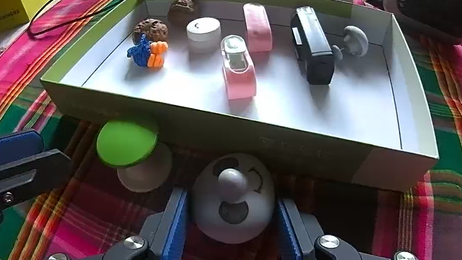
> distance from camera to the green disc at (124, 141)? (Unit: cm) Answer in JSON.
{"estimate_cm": 12}
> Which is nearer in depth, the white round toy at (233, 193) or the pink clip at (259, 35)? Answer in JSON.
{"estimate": "white round toy"}
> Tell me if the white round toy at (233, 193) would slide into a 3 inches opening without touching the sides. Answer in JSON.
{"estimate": true}
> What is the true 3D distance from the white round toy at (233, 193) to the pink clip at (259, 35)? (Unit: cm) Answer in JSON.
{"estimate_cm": 12}
